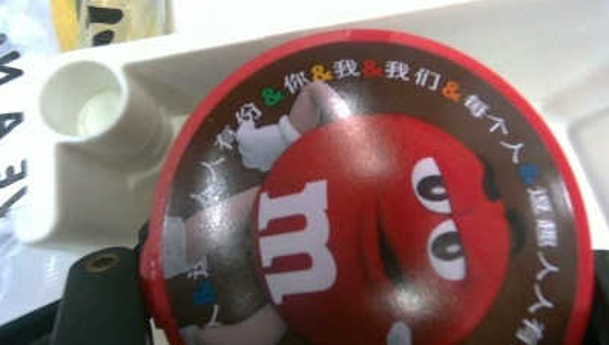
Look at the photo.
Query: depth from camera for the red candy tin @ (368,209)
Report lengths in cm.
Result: 4.3 cm.
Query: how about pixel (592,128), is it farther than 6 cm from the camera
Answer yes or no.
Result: Yes.
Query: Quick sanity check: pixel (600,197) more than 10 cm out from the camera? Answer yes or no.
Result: Yes.
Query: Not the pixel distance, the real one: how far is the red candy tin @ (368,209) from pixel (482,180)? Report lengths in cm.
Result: 1.6 cm.
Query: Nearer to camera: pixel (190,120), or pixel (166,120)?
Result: Pixel (190,120).
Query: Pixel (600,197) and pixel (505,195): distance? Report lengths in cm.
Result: 13.9 cm.
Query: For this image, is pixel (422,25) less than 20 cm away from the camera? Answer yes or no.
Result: Yes.
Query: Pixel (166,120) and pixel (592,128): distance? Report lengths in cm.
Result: 16.7 cm.
